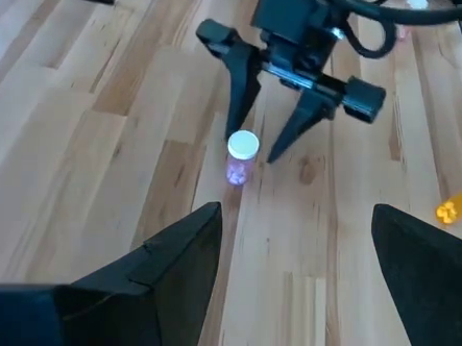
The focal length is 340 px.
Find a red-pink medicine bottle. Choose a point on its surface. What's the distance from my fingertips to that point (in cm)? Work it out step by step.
Where the fingertips would meet: at (304, 220), depth ≈ 11.0 cm
Red-pink medicine bottle: at (244, 142), depth ≈ 29.6 cm
Forward = object depth − fingertip depth = 29.6 − 11.0 = 18.6 cm
Right of the fingertips ≈ -3.5 cm
Down from the fingertips ≈ -3.6 cm
Straight-line distance = √(forward² + right² + down²) = √(18.6² + (-3.5)² + (-3.6)²) = 19.3 cm
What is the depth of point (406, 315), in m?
0.087
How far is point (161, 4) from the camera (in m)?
0.458
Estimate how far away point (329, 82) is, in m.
0.307
